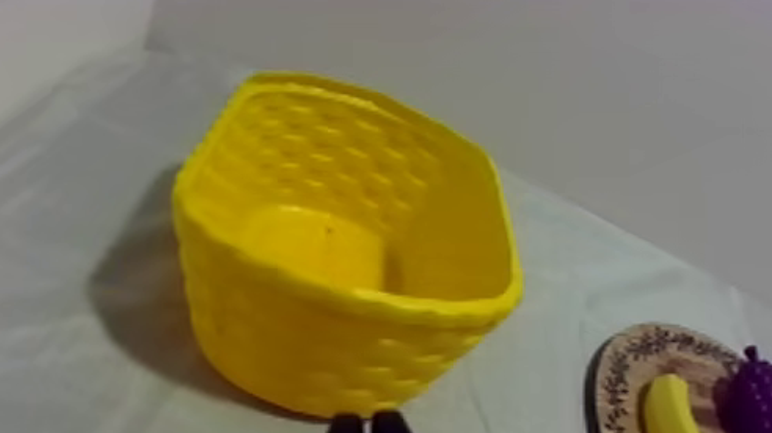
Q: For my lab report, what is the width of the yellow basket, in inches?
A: 6.9 inches
